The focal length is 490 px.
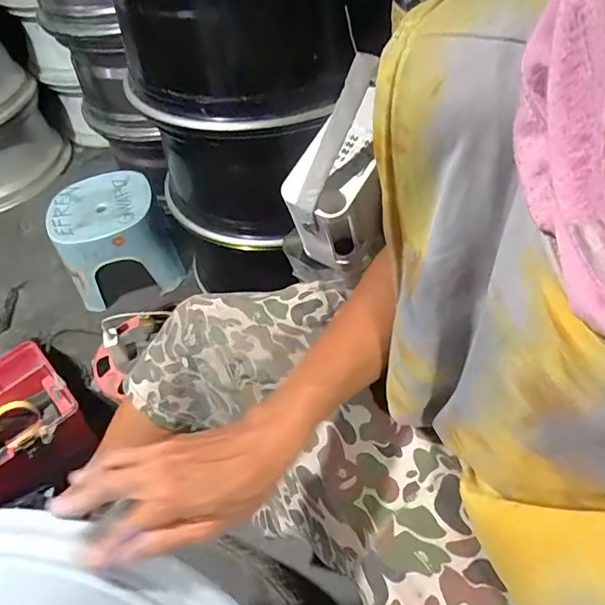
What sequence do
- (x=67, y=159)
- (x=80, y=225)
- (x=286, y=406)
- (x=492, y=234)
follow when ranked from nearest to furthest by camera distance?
(x=492, y=234) < (x=286, y=406) < (x=80, y=225) < (x=67, y=159)

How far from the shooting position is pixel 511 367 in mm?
255

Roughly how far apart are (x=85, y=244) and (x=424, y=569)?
0.89m

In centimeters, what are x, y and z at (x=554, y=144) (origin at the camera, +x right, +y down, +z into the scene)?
(7.3, -4.6, 14.4)

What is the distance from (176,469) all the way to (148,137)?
1.05 m

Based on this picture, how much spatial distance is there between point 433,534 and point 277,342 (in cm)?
24.7

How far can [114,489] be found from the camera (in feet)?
1.26

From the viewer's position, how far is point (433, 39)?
237 millimetres

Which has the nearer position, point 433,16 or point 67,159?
point 433,16

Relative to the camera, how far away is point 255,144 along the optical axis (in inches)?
28.87

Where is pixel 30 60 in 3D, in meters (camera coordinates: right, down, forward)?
(-0.830, -0.739, 1.509)

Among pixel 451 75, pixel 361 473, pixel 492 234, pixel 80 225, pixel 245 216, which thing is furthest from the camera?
pixel 80 225

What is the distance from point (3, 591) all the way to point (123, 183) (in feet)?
3.16

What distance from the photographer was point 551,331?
0.22 meters

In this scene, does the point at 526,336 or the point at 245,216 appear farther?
the point at 245,216

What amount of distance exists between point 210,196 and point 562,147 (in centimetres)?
75.4

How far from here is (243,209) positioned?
851mm

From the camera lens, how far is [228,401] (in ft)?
1.86

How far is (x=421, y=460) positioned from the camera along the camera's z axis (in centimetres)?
45.0

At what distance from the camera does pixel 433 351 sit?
351mm

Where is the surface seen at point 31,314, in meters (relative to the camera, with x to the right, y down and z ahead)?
(-0.670, 0.029, 1.223)

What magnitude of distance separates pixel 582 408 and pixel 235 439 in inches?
9.79
